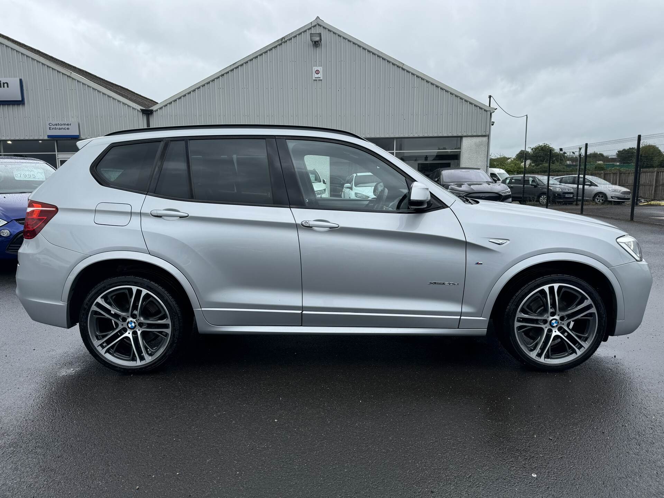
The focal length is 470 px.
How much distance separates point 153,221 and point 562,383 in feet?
10.5

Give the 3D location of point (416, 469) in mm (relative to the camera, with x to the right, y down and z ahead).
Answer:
(437, 1142, 2447)

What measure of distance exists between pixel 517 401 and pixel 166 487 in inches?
87.7

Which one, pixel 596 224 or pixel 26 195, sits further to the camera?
pixel 26 195

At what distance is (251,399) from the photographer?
3.20 metres

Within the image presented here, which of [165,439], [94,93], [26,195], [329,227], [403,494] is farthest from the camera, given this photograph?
[94,93]

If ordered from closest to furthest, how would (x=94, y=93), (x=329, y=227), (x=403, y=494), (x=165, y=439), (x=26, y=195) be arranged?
(x=403, y=494), (x=165, y=439), (x=329, y=227), (x=26, y=195), (x=94, y=93)

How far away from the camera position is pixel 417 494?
88.7 inches

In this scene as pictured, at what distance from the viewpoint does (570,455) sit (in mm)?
2559

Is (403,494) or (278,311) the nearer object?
(403,494)

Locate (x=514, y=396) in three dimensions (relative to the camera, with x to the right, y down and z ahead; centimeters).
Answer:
(125, 101, 322)

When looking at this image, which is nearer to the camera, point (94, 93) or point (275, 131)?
point (275, 131)

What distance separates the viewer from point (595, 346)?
11.5 ft

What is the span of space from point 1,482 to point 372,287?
2.37 meters

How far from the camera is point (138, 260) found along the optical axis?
3.40 meters

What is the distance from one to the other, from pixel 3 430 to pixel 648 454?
12.1ft

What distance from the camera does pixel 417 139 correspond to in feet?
68.5

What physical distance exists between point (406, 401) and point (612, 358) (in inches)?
77.5

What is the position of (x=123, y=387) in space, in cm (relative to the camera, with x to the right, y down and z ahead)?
(-150, 100, 341)

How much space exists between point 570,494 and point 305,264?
204 cm

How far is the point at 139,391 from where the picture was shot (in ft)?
11.0

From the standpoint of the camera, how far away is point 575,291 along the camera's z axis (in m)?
3.47

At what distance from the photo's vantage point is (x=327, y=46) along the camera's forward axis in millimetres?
20438
